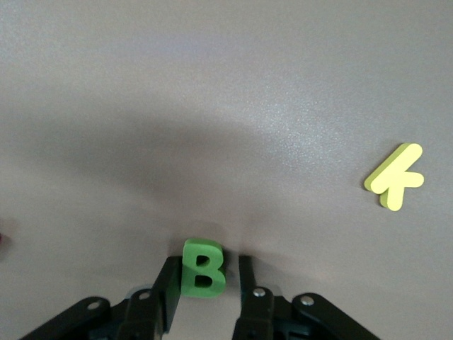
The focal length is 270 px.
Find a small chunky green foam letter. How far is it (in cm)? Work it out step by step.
Pixel: (203, 276)
Opposite edges: (203, 239), (203, 297)
Size in pixels = 297 − 239 = 58 px
Real size ≈ 3.2 cm
Depth = focal length × real size ÷ size in pixels = 270 × 3.2 ÷ 58 = 14.9 cm
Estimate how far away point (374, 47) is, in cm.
14.2
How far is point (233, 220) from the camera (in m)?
0.15
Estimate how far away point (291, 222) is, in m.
0.15
